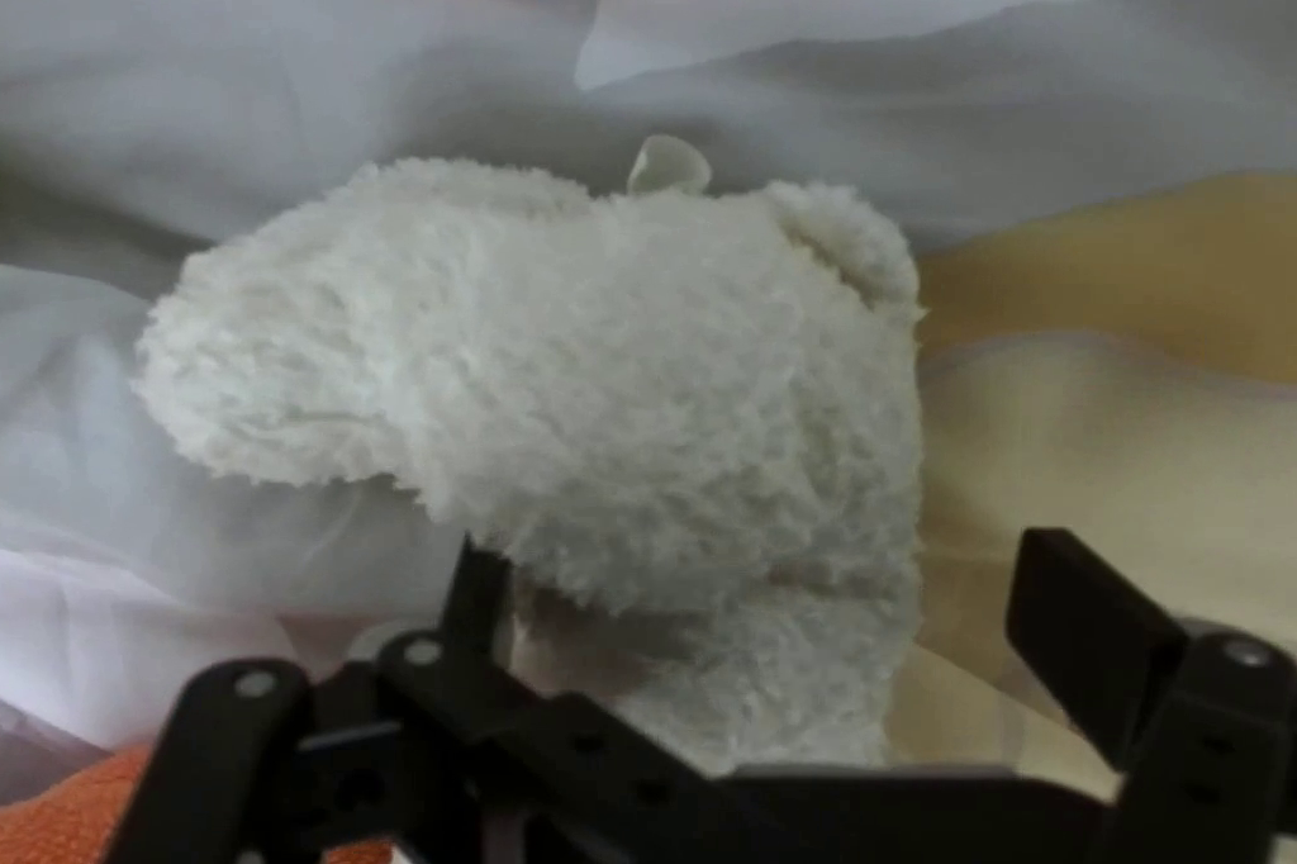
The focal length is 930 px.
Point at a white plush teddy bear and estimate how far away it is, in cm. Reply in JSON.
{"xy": [612, 365], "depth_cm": 11.7}
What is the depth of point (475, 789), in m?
0.097
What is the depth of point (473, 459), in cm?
12.1
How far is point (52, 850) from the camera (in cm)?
14.9
